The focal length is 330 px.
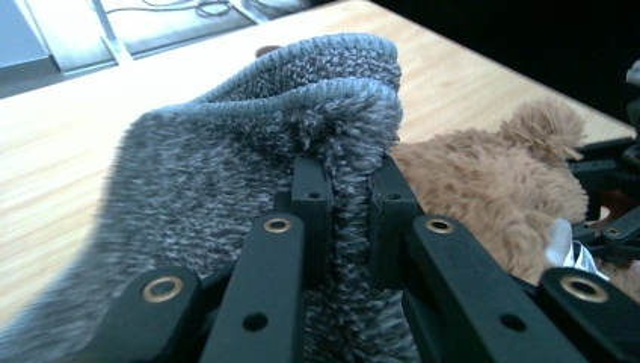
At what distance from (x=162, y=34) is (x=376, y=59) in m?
1.948

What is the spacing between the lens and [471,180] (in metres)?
0.166

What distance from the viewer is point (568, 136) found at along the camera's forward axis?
178 millimetres

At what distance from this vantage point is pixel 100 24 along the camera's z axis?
158.3 centimetres

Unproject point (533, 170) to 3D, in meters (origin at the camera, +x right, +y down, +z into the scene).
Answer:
(0.114, -0.006, 0.174)

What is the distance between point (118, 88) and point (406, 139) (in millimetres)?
332

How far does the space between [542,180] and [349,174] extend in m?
0.131

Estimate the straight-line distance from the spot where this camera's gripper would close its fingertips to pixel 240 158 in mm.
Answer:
45

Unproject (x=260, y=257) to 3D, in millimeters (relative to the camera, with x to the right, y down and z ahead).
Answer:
(-12, 15, 66)

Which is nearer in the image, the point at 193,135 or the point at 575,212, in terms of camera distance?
the point at 193,135

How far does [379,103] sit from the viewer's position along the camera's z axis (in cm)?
10.3

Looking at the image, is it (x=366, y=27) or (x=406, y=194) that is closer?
(x=406, y=194)

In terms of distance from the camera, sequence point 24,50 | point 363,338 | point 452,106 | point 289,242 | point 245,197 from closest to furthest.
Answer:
point 289,242 < point 363,338 < point 245,197 < point 452,106 < point 24,50

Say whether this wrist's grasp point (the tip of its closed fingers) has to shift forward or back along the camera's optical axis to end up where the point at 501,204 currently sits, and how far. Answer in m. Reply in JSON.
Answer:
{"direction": "forward", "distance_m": 0.052}

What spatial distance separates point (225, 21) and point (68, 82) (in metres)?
1.689

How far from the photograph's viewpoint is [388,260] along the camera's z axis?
0.286 feet

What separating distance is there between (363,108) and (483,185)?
0.318ft

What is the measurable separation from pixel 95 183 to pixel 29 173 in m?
0.061

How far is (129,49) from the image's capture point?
159.3 centimetres

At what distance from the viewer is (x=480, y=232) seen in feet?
0.514

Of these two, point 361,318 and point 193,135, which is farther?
point 193,135

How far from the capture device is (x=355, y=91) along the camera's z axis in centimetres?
10.3

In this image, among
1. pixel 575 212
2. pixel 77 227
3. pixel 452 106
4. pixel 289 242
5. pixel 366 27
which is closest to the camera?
pixel 289 242

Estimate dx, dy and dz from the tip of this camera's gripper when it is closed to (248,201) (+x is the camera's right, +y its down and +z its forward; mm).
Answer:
(-32, 12, 17)

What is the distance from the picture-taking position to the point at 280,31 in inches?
19.51

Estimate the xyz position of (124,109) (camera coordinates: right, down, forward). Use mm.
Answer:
(-211, -78, 352)

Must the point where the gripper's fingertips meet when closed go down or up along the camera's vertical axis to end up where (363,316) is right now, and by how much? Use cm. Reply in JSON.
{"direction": "down", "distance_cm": 4.3}
